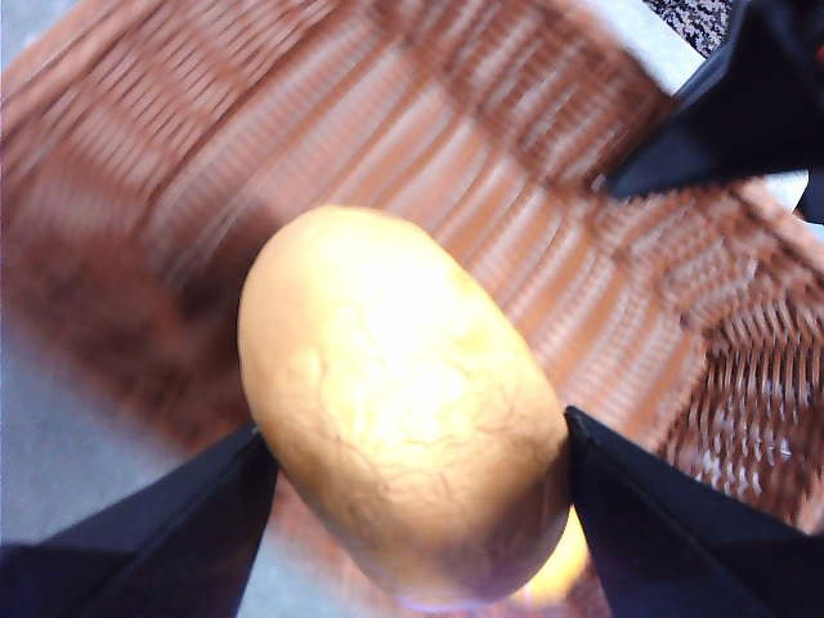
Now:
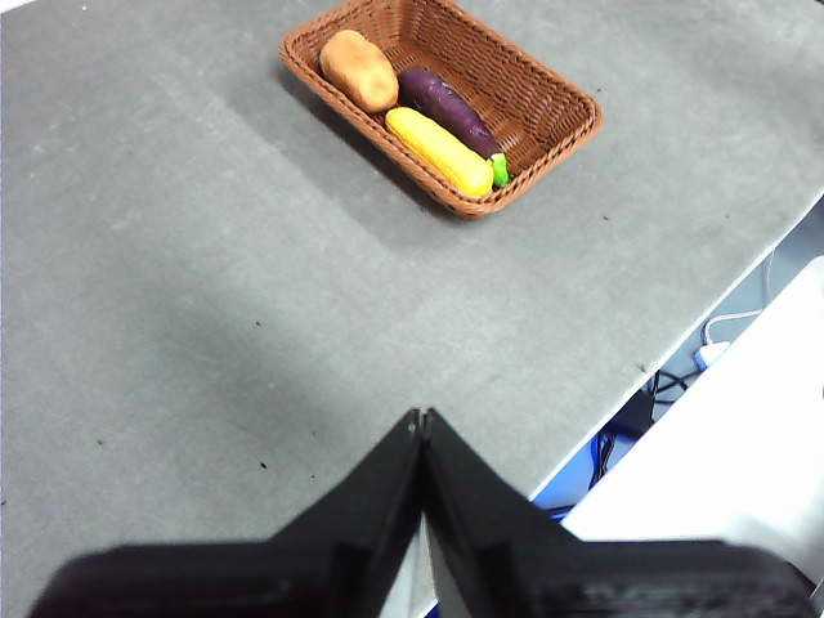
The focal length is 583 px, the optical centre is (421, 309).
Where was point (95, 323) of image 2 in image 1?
out of view
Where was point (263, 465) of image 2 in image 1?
out of view
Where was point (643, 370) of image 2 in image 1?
out of view
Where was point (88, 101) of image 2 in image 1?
out of view
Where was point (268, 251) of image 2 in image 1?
out of view
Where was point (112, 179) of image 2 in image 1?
out of view
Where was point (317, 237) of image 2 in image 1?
out of view
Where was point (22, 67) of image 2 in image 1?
out of view
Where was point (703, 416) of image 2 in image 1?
out of view
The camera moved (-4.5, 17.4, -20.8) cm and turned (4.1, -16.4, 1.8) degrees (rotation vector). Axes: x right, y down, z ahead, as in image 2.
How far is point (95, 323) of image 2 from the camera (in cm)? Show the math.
Same point in image 1: out of view, so can't triangulate
Depth by eye ≈ 48.5 cm
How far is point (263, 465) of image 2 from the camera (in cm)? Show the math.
Same point in image 1: out of view, so can't triangulate
Depth by eye ≈ 43.8 cm
